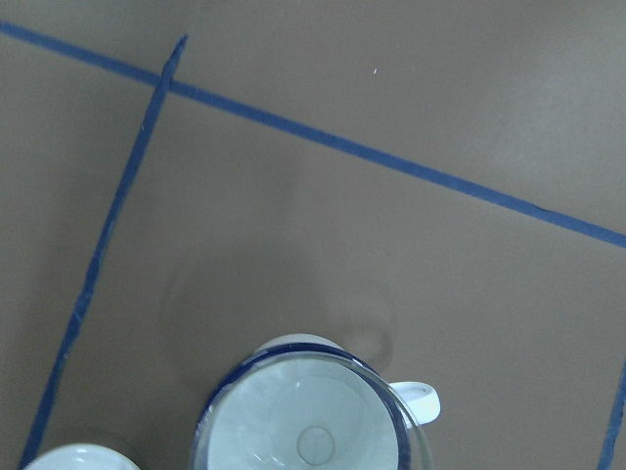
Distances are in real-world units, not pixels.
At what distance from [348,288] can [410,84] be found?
0.537 ft

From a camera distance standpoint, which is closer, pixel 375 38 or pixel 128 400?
pixel 128 400

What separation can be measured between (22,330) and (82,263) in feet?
0.21

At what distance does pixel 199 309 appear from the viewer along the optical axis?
33.2 cm

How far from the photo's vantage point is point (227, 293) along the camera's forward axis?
13.13 inches

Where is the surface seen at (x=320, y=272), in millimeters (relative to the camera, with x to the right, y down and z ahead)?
(5, 26, 337)

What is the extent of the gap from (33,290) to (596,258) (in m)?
0.42

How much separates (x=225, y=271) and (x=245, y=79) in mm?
147

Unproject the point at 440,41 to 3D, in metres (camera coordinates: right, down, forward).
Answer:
(0.099, -0.153, 0.356)

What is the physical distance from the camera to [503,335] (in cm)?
33.8

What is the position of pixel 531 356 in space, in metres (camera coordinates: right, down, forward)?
(0.162, 0.088, 0.337)

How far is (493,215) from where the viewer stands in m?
0.34

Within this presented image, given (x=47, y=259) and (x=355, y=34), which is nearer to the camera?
(x=47, y=259)

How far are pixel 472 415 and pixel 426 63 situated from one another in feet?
0.88

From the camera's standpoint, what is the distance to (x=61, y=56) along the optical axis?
34.5cm

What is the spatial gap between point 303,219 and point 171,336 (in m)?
0.13

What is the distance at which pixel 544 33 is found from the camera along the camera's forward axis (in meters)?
0.36

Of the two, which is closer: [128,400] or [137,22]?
[128,400]

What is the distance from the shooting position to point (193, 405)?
1.070 feet

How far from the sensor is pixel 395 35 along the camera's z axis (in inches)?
13.96

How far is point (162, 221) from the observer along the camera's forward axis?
0.34m
